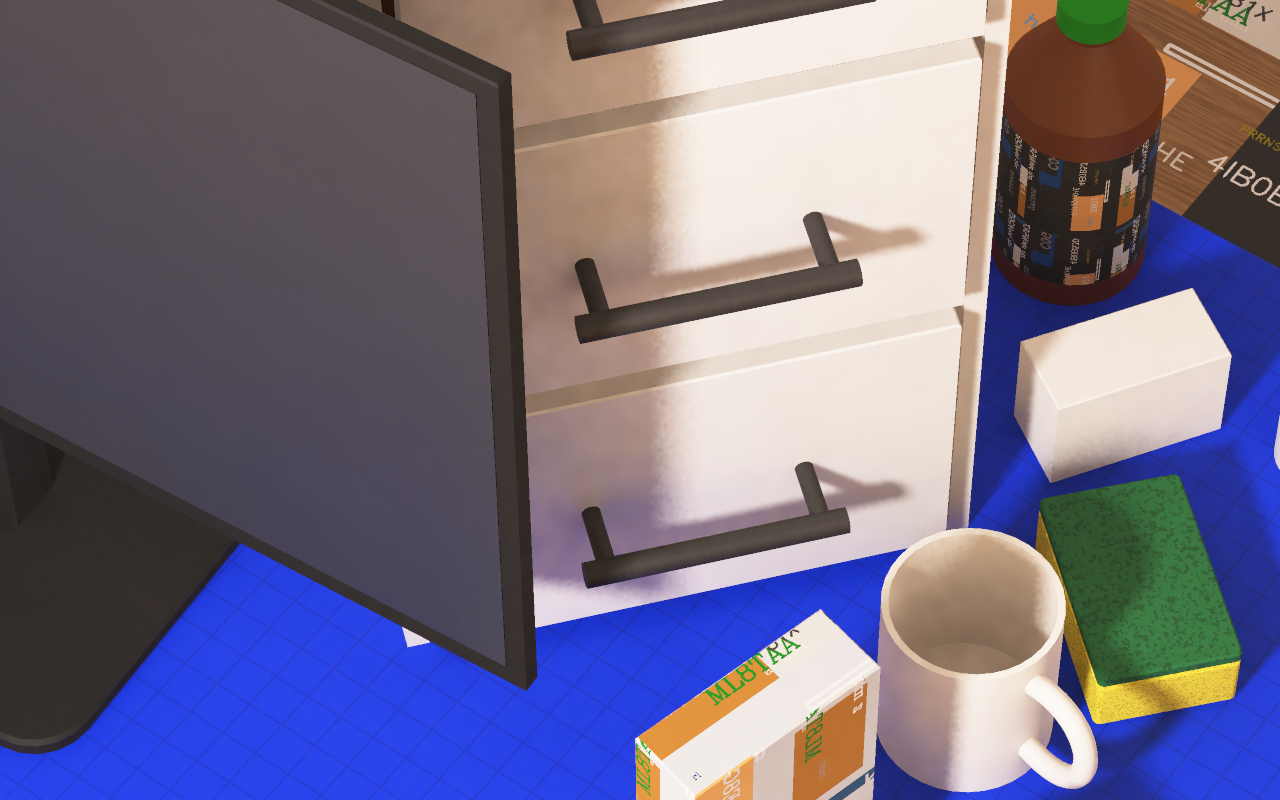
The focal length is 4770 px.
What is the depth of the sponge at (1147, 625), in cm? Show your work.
Real span ~ 10.1 cm
Opposite edges: (1102, 487), (1175, 709)
Apparent span = sqrt((1175 - 1102)**2 + (709 - 487)**2) = 234 px
Distance from the camera = focal length * real span / apparent span = 4770 * 10.1 / 234 = 205.9 cm
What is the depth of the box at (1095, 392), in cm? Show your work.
Real span ~ 9.8 cm
Opposite edges: (1016, 418), (1228, 350)
Apparent span = sqrt((1228 - 1016)**2 + (418 - 350)**2) = 223 px
Distance from the camera = focal length * real span / apparent span = 4770 * 9.8 / 223 = 209.6 cm
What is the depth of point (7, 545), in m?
2.036
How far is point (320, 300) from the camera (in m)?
1.747
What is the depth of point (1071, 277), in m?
2.106
